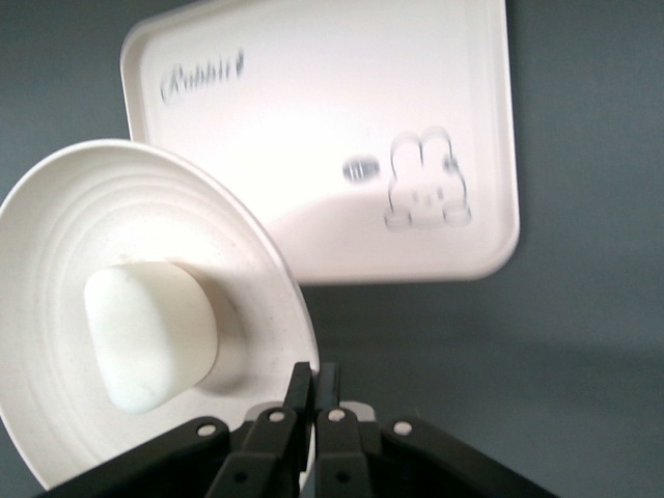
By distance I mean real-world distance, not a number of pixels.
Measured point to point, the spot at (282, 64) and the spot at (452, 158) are 14.2 centimetres apart.
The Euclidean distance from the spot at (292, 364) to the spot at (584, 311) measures 19.7 centimetres.
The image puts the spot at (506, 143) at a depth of 25.2 centimetres.
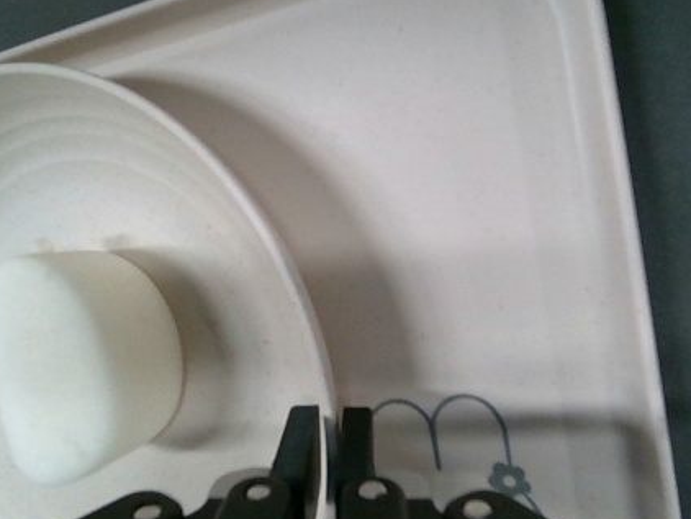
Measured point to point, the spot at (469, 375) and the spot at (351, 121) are 7.3 centimetres apart.
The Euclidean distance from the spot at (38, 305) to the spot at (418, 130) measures 10.5 centimetres.
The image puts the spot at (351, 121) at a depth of 16.6 centimetres.
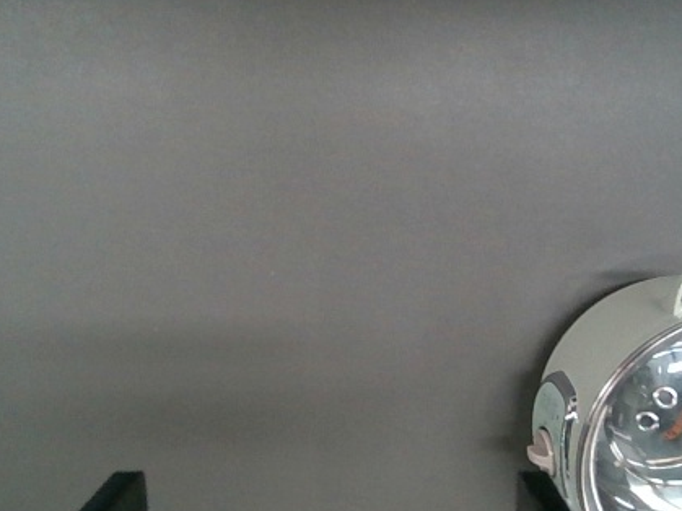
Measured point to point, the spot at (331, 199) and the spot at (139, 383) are 25.6 centimetres apart.
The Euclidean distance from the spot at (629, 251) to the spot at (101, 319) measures 49.4 centimetres.
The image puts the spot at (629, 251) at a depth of 56.5 centimetres.
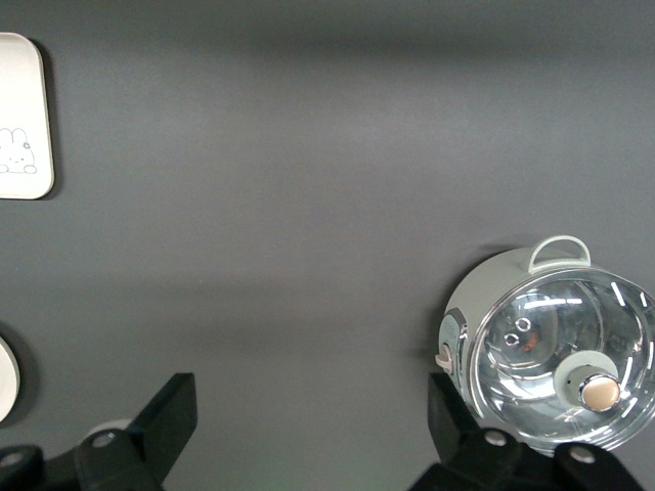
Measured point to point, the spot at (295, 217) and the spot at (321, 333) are 18.1 centimetres apart.
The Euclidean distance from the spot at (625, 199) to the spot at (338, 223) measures 41.0 centimetres.
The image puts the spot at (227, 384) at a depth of 61.9 centimetres.
